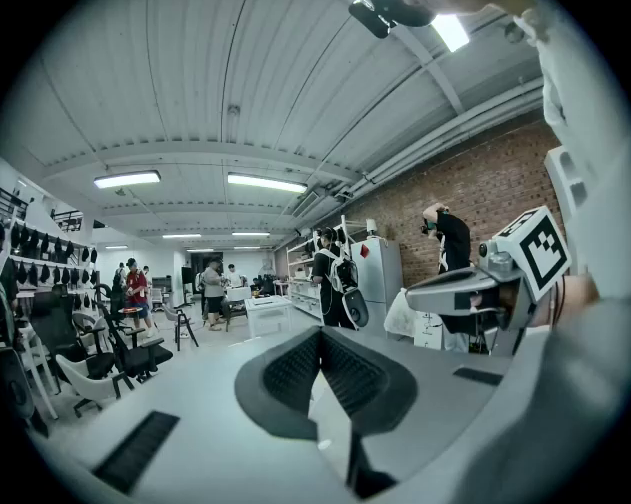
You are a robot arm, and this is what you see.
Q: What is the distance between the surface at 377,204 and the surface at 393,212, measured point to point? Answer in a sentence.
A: The straight-line distance between the surface at 377,204 and the surface at 393,212 is 0.38 meters.
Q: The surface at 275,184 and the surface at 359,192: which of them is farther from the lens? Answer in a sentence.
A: Between the surface at 275,184 and the surface at 359,192, the greater distance from the camera belongs to the surface at 359,192.
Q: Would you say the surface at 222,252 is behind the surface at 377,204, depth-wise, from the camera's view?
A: Yes
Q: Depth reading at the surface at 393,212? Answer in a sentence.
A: Looking through the camera, the surface at 393,212 is about 2.23 meters away.
